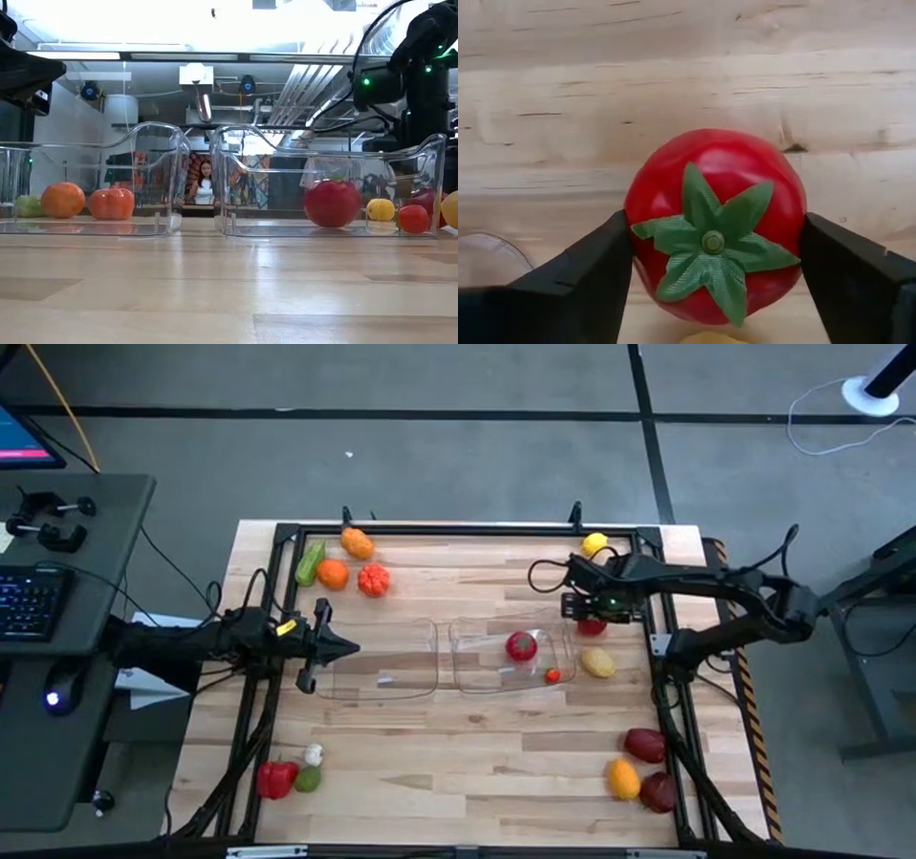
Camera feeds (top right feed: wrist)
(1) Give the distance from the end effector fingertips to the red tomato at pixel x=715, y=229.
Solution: 0.019 metres
